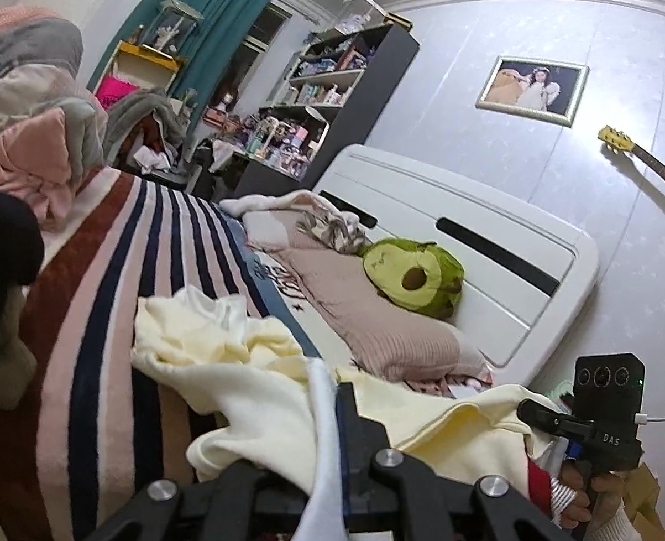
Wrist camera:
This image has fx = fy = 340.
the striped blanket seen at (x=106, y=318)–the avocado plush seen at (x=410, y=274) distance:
0.888 m
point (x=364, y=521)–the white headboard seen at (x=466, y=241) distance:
1.203 m
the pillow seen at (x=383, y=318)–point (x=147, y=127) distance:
1.976 m
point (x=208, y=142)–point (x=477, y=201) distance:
2.398 m
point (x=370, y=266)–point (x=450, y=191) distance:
0.471 m
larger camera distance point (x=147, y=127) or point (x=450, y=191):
point (x=147, y=127)
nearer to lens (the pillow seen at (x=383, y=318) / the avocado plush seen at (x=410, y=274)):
the pillow
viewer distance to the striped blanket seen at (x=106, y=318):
0.409 m
